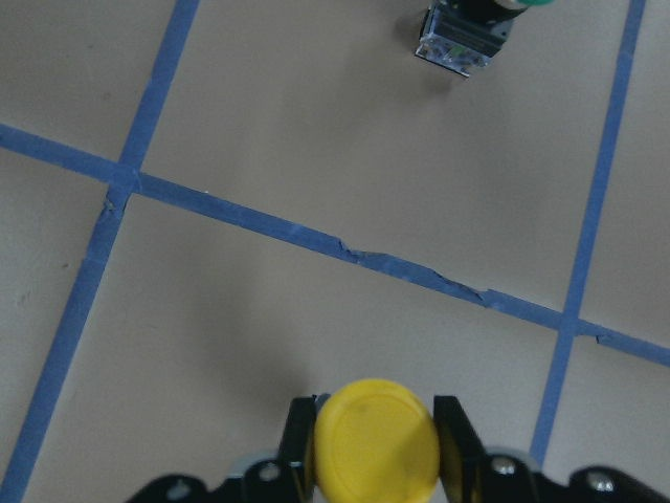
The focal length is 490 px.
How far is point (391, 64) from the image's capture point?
0.817 feet

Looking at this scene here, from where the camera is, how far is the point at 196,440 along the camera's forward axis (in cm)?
22.1

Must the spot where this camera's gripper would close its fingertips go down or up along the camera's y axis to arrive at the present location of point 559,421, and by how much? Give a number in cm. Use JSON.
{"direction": "down", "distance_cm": 3.3}

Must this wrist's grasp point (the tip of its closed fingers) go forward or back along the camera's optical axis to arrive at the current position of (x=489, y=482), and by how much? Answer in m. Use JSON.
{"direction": "back", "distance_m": 0.054}

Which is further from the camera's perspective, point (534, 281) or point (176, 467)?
point (534, 281)

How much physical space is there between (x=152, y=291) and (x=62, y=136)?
7.9 cm

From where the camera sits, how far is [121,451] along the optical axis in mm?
215

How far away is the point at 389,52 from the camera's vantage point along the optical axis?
0.818 ft

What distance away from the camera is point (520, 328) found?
10.12 inches

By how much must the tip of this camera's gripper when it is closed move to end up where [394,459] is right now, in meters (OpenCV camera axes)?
(0.005, 0.005, -0.014)

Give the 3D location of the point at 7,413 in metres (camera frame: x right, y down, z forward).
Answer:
(-0.140, 0.069, 0.206)

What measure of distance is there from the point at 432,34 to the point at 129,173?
0.512ft

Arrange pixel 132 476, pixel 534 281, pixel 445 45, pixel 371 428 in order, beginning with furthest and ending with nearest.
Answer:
1. pixel 534 281
2. pixel 445 45
3. pixel 132 476
4. pixel 371 428

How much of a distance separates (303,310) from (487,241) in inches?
4.06

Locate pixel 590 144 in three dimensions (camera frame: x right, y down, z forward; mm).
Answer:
(141, -60, 271)

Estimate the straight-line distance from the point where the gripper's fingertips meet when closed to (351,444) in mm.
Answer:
16

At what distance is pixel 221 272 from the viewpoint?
0.23m

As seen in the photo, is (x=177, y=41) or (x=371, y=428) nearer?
(x=371, y=428)

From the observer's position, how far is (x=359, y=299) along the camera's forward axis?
240 mm

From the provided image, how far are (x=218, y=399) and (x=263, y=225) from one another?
0.08m

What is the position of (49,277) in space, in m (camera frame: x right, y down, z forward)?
(-0.125, 0.011, 0.212)

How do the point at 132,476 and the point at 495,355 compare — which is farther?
the point at 495,355

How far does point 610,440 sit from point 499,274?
0.368 feet

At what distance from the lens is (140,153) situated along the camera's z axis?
0.22 metres

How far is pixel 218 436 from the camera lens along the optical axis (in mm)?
223

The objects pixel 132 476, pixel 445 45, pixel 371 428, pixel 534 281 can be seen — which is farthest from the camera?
pixel 534 281

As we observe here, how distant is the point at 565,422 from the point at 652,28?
232 mm
